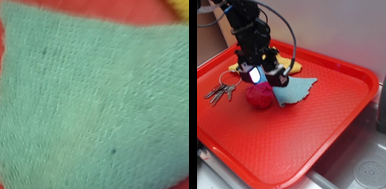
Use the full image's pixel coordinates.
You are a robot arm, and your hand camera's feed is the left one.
Distance from the surface at (173, 93) to the surface at (172, 3)?
[1] 0.003 metres
[2] 0.007 metres
[3] 0.014 metres
[4] 0.030 metres
[4] 0.030 metres

Say the depth of the surface at (100, 146).
[1] 0.288 metres
[2] 0.508 metres
[3] 0.163 metres
[4] 0.092 metres
[4] 0.092 metres

What depth would a depth sensor at the camera report for the surface at (52, 129)?
[1] 0.102 metres
[2] 0.052 metres
[3] 0.201 metres
[4] 0.395 metres
[1] 0.102 metres

